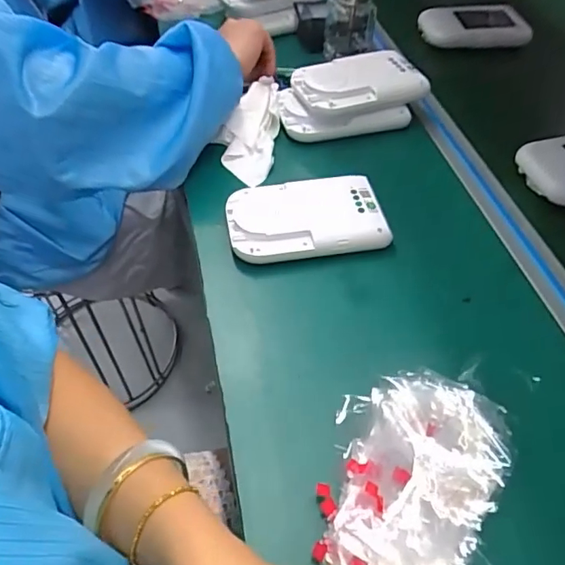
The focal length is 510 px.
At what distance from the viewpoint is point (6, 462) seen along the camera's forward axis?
0.666 ft

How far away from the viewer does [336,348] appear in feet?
1.458

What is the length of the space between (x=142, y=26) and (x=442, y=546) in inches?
34.72

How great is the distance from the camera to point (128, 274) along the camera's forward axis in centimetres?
84.3

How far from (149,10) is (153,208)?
319mm

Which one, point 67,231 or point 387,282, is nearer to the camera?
point 387,282

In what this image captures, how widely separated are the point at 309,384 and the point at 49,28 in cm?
38.6

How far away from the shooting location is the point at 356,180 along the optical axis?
516 mm

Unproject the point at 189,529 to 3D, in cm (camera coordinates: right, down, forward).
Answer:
(-4.6, 12.2, 25.2)

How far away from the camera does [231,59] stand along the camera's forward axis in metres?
0.544

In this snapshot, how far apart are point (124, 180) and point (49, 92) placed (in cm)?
10.1

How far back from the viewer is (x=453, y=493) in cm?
33.0

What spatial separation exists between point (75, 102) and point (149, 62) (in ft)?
0.321

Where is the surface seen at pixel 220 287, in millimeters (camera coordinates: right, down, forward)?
(-58, 5, 476)

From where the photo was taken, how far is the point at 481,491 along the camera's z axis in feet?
1.081

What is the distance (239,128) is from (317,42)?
0.272m

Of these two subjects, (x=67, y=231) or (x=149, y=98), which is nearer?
(x=149, y=98)

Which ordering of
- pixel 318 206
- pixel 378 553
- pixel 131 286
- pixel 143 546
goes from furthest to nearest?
1. pixel 131 286
2. pixel 318 206
3. pixel 378 553
4. pixel 143 546

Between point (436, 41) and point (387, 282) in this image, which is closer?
point (387, 282)

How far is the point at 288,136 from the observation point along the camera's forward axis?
599mm

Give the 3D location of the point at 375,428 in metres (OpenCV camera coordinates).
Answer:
(0.066, 0.103, 0.359)

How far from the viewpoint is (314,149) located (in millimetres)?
593

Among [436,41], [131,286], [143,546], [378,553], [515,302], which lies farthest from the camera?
[131,286]
